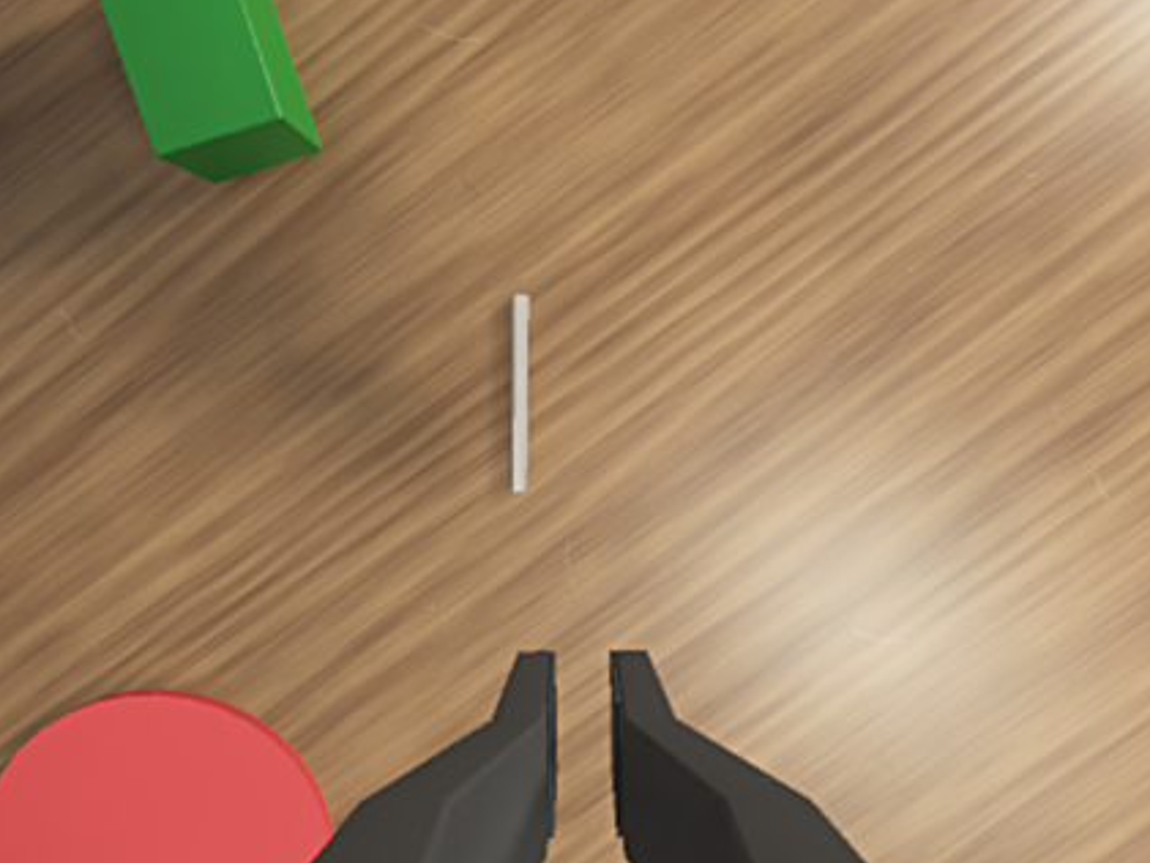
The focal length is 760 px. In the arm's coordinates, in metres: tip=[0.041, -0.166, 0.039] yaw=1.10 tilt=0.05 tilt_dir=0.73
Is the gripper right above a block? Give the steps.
Block: at (198, 36)
Going straight down, the gripper lands at: (566, 562)
Gap right in the image ≈ -0.082 m
Gap up in the image ≈ 0.132 m
Image right, in the arm's axes = (cos(yaw), sin(yaw)) = (cos(1.10), sin(1.10)) = (0.454, 0.891)
Image up, in the arm's axes = (-sin(yaw), cos(yaw)) = (-0.891, 0.454)
Move = gap right × image right + gap up × image up = -0.082 × (0.454, 0.891) + 0.132 × (-0.891, 0.454) = (-0.155, -0.013) m
Goal = tip + move = (0.041, -0.166) + (-0.155, -0.013) = (-0.114, -0.179) m
Length of the move = √((-0.155)² + (-0.013)²) = 0.156 m
Lined up (within 0.02 m)? 0.156 ≥ 0.02, so no
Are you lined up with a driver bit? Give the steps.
Driver bit: at (517, 391)
Going straight down, the gripper lands at: (566, 562)
Gap right in the image ≈ -0.013 m
Gap up in the image ≈ 0.050 m
Image right, in the arm's axes = (cos(yaw), sin(yaw)) = (cos(1.10), sin(1.10)) = (0.454, 0.891)
Image up, in the arm's axes = (-sin(yaw), cos(yaw)) = (-0.891, 0.454)
Move = gap right × image right + gap up × image up = -0.013 × (0.454, 0.891) + 0.050 × (-0.891, 0.454) = (-0.050, 0.011) m
Goal = tip + move = (0.041, -0.166) + (-0.050, 0.011) = (-0.009, -0.155) m
Length of the move = √((-0.050)² + 0.011²) = 0.051 m
Lined up (within 0.02 m)? 0.051 ≥ 0.02, so no
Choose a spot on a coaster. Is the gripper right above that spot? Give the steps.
Coaster: at (148, 820)
Going straight down, the gripper lands at: (566, 562)
Gap right in the image ≈ -0.121 m
Gap up in the image ≈ -0.072 m
Image right, in the arm's axes = (cos(yaw), sin(yaw)) = (cos(1.10), sin(1.10)) = (0.454, 0.891)
Image up, in the arm's axes = (-sin(yaw), cos(yaw)) = (-0.891, 0.454)
Move = gap right × image right + gap up × image up = -0.121 × (0.454, 0.891) + (-0.072) × (-0.891, 0.454) = (0.009, -0.140) m
Goal = tip + move = (0.041, -0.166) + (0.009, -0.140) = (0.050, -0.306) m
Length of the move = √(0.009² + (-0.140)²) = 0.140 m
Lined up (within 0.02 m)? 0.140 ≥ 0.02, so no
